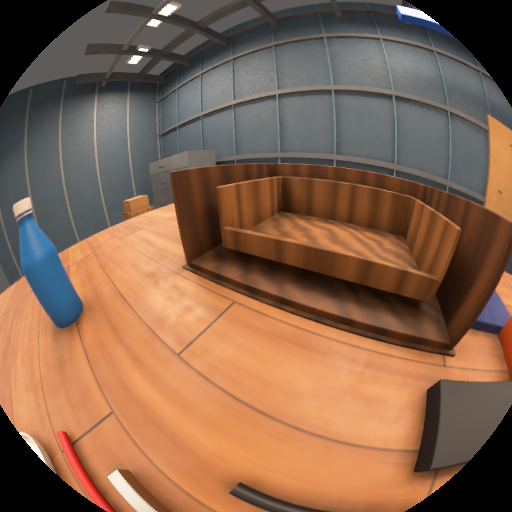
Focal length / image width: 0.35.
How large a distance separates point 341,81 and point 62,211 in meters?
6.208

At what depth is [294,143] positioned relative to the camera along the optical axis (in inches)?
98.68

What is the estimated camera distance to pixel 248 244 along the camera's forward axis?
9.23 inches

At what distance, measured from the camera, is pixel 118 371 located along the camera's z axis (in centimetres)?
10.9

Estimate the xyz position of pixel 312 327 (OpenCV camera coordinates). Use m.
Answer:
(0.057, 0.072, 0.165)

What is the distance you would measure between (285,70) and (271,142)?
1.481 m

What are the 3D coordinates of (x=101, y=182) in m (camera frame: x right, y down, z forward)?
(-3.987, -1.897, 3.098)

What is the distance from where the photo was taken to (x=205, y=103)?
9.416 ft

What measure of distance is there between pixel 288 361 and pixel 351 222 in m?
0.298

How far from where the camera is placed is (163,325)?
16.8 cm

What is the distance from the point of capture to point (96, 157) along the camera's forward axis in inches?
106.80

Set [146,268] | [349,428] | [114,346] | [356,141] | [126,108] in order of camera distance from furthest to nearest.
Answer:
[126,108] > [356,141] > [146,268] > [114,346] > [349,428]

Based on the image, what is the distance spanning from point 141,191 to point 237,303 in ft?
18.311

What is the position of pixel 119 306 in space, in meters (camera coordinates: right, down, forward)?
(-0.187, 0.069, 0.188)

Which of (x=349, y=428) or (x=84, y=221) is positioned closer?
(x=349, y=428)

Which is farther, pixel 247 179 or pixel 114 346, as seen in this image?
pixel 247 179

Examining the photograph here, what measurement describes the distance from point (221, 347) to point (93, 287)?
26.6 centimetres

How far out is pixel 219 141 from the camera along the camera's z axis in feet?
10.483

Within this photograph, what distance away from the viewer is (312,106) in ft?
6.651

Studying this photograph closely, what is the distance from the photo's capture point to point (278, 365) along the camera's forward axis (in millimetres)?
131

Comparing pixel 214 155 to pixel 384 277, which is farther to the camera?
pixel 214 155

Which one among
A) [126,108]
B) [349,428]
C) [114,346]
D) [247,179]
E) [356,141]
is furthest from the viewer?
[126,108]

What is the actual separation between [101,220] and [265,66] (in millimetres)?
5156
